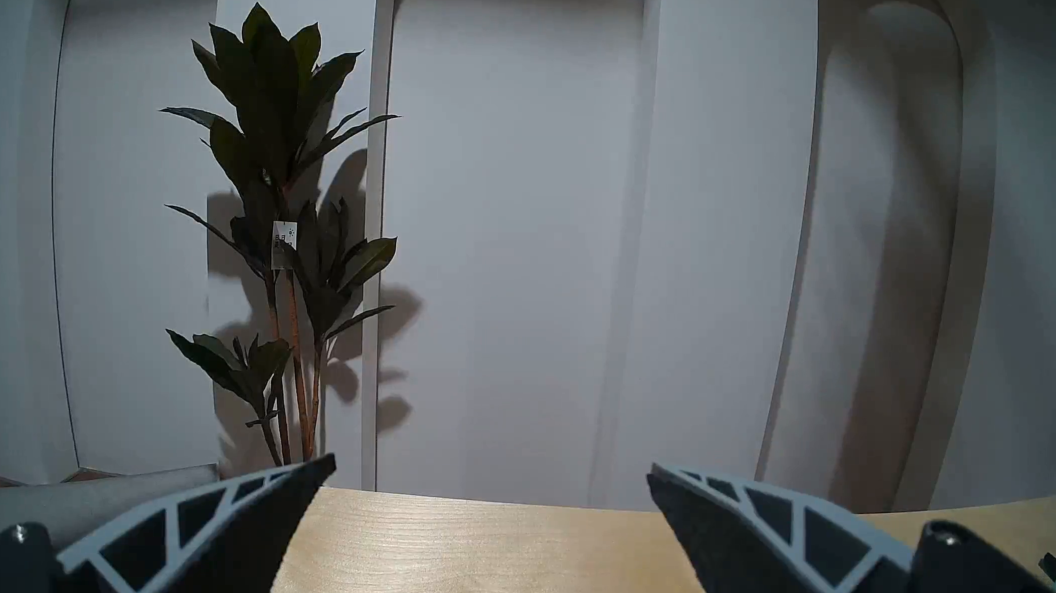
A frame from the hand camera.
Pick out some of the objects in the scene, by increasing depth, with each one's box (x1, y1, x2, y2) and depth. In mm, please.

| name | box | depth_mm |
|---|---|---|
| green leafy plant | [162, 3, 395, 462] | 1061 |
| green leafy plant | [167, 329, 291, 465] | 1192 |
| green leafy plant | [275, 199, 397, 440] | 1358 |

